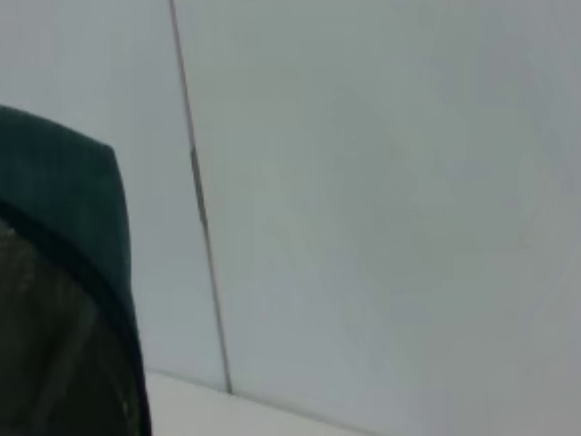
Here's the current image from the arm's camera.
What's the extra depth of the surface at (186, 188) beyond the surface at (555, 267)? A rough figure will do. 18 centimetres
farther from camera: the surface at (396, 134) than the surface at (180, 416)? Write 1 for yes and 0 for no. 0
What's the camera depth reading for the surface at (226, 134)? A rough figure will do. 68 centimetres
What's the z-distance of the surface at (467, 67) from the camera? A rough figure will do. 55 centimetres
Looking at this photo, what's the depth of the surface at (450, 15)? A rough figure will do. 55 centimetres
